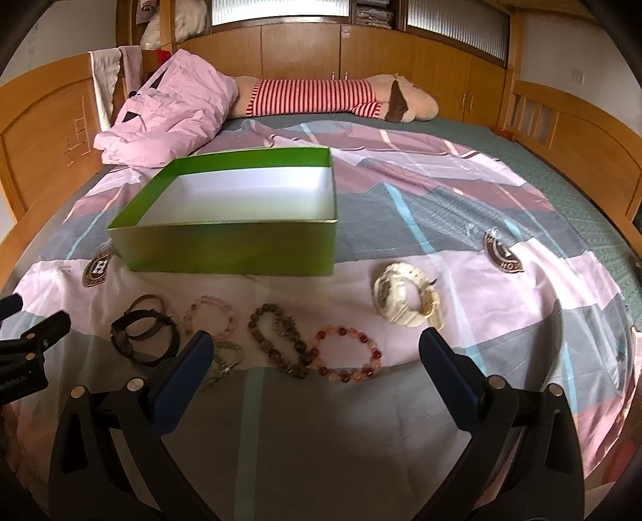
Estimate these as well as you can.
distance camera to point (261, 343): 20.8cm.
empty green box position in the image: (225, 249)
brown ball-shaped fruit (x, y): Not found.
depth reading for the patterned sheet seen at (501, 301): 23.4cm.
